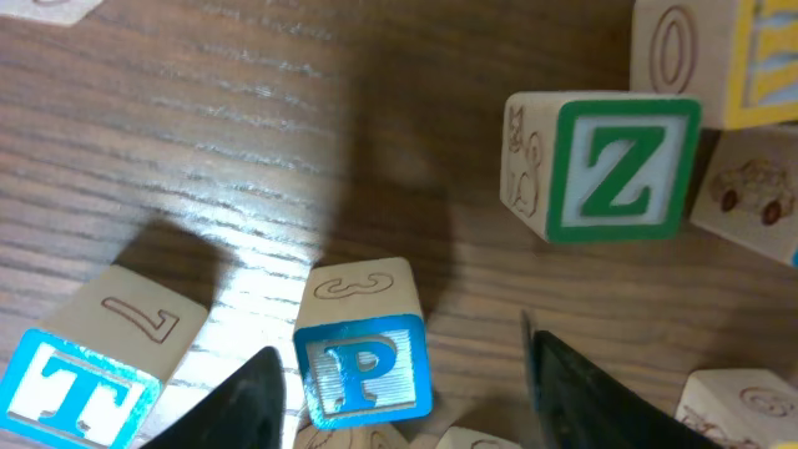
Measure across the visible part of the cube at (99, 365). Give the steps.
Physical size ~ 2.9 cm
Edges: (37, 328), (155, 399)
Size in pixels = sqrt((155 - 37)**2 + (399 - 328)**2) = 138 px
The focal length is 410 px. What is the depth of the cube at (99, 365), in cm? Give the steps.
Depth = focal length * physical size / size in pixels = 410 * 2.9 / 138 = 8.6 cm
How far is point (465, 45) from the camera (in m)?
0.099
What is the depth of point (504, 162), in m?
0.107
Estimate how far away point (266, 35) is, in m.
0.095
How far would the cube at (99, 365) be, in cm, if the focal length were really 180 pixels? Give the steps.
Depth = focal length * physical size / size in pixels = 180 * 2.9 / 138 = 3.8 cm
